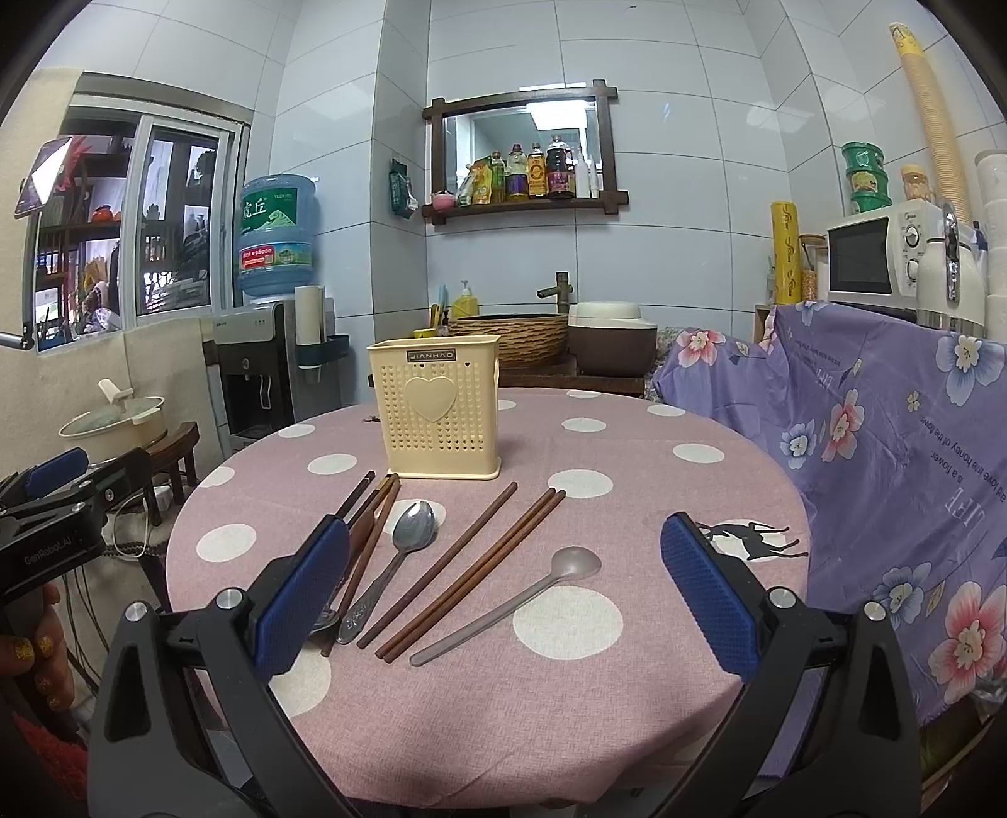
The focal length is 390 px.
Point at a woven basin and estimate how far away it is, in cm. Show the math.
Pixel: (510, 330)
Endpoints: (508, 315), (509, 368)
Apparent span = sqrt((509 - 508)**2 + (368 - 315)**2) = 53 px
Physical span ~ 14.6 cm
Distance from the camera = focal length * physical span / apparent span = 390 * 14.6 / 53 = 107.4 cm
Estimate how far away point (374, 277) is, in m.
1.13
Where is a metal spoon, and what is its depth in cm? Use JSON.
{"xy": [397, 560], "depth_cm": 28.4}
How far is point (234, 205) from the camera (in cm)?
99.0
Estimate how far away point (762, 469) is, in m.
0.40
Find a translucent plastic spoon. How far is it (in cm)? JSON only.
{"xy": [513, 605], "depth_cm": 24.0}
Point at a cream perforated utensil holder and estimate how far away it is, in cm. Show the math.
Pixel: (441, 415)
Endpoints: (378, 407), (497, 407)
Apparent span = 497 - 378 = 119 px
Physical span ~ 13.3 cm
Distance from the camera = focal length * physical span / apparent span = 390 * 13.3 / 119 = 43.6 cm
